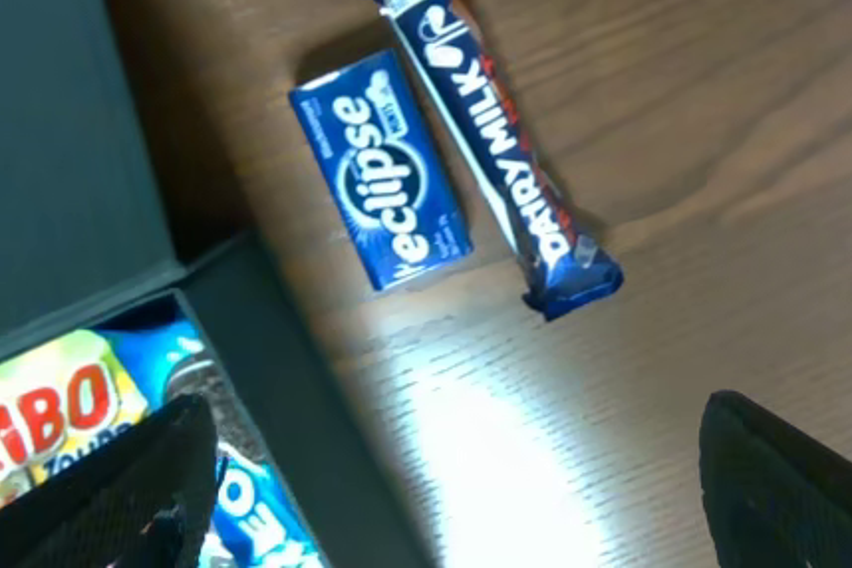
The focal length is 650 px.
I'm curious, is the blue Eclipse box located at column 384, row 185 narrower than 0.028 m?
no
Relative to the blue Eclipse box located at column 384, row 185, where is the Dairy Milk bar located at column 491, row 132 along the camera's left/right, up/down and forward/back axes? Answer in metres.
0.037 right, 0.018 up, 0.008 back
